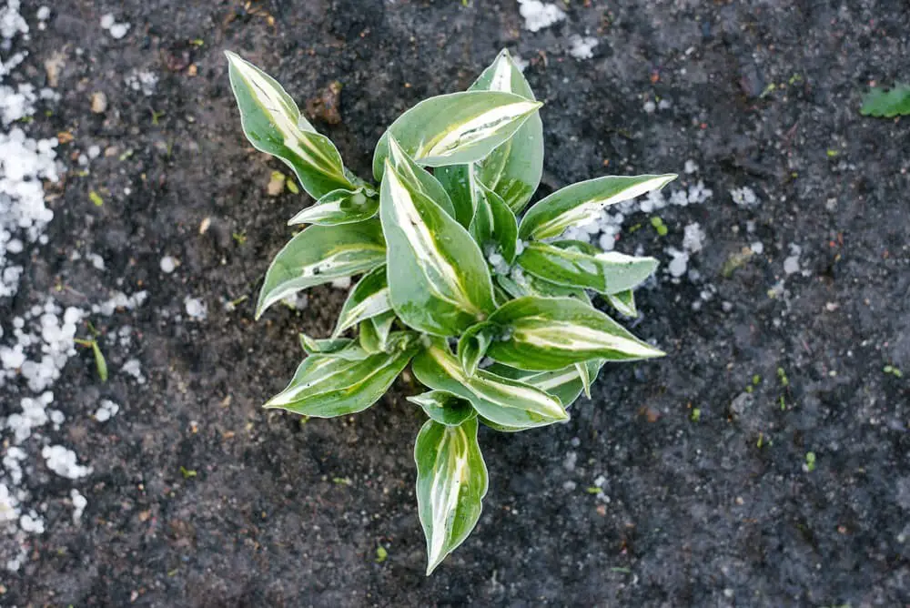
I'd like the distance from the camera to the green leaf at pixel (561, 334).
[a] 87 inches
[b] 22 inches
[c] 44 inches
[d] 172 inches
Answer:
[b] 22 inches
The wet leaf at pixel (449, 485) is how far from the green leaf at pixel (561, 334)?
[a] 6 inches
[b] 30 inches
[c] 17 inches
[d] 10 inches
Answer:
[a] 6 inches
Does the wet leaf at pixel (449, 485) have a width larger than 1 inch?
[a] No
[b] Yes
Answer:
[b] Yes
